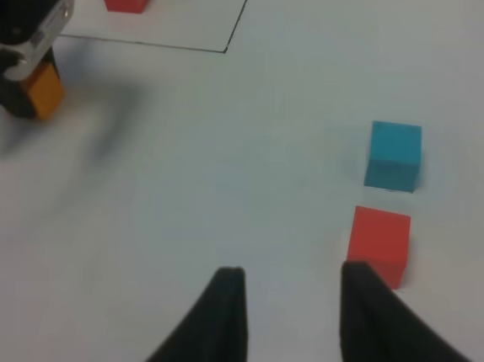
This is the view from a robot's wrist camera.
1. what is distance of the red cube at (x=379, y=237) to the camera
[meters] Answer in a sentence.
In this image, the depth of the red cube at (x=379, y=237) is roughly 0.354m.
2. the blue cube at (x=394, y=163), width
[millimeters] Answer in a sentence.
The real width of the blue cube at (x=394, y=163) is roughly 40mm.
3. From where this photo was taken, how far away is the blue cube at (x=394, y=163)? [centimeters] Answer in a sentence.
The depth of the blue cube at (x=394, y=163) is 40.1cm.
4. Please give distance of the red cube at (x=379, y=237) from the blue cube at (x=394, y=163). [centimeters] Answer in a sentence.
Measured point to point, the red cube at (x=379, y=237) and the blue cube at (x=394, y=163) are 7.3cm apart.
